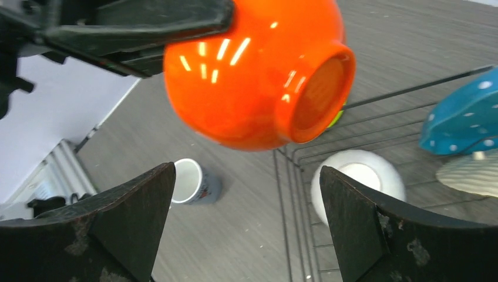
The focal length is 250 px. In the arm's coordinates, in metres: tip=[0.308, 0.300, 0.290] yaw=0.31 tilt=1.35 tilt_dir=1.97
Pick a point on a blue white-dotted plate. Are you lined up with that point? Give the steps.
Blue white-dotted plate: at (460, 123)
Spot straight below the gripper: (312, 227)
Offset right in the picture ≈ 0.165 m
Offset up in the picture ≈ 0.070 m
Picture right, in the arm's axes = (cos(yaw), sin(yaw)) = (cos(0.31), sin(0.31)) = (0.952, 0.305)
Picture up, in the arm's axes = (-sin(yaw), cos(yaw)) = (-0.305, 0.952)
Move = offset right · picture right + offset up · picture up = 0.165 · (0.952, 0.305) + 0.070 · (-0.305, 0.952) = (0.136, 0.117) m
Target = tip + move = (0.308, 0.300) + (0.136, 0.117) = (0.444, 0.417) m
Length of the move = √(0.136² + 0.117²) = 0.179 m
Lined up (within 0.02 m)? 0.179 ≥ 0.02, so no
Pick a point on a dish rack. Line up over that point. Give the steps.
Dish rack: at (383, 133)
Spot straight below the gripper: (312, 227)
Offset right in the picture ≈ 0.122 m
Offset up in the picture ≈ 0.133 m
Picture right, in the arm's axes = (cos(yaw), sin(yaw)) = (cos(0.31), sin(0.31)) = (0.952, 0.305)
Picture up, in the arm's axes = (-sin(yaw), cos(yaw)) = (-0.305, 0.952)
Move = offset right · picture right + offset up · picture up = 0.122 · (0.952, 0.305) + 0.133 · (-0.305, 0.952) = (0.076, 0.164) m
Target = tip + move = (0.308, 0.300) + (0.076, 0.164) = (0.384, 0.464) m
Length of the move = √(0.076² + 0.164²) = 0.181 m
Lined up before moving (within 0.02 m)? 0.181 ≥ 0.02, so no
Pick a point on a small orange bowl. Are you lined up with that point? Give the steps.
Small orange bowl: at (260, 77)
Spot straight below the gripper: (312, 227)
Offset right in the picture ≈ 0.026 m (measured parallel to the ground, though from here the point appears left of the landing spot)
Offset up in the picture ≈ 0.023 m
Picture right, in the arm's axes = (cos(yaw), sin(yaw)) = (cos(0.31), sin(0.31)) = (0.952, 0.305)
Picture up, in the arm's axes = (-sin(yaw), cos(yaw)) = (-0.305, 0.952)
Move = offset right · picture right + offset up · picture up = 0.026 · (0.952, 0.305) + 0.023 · (-0.305, 0.952) = (0.018, 0.030) m
Target = tip + move = (0.308, 0.300) + (0.018, 0.030) = (0.326, 0.330) m
Length of the move = √(0.018² + 0.030²) = 0.035 m
Lined up (within 0.02 m)? 0.035 ≥ 0.02, so no
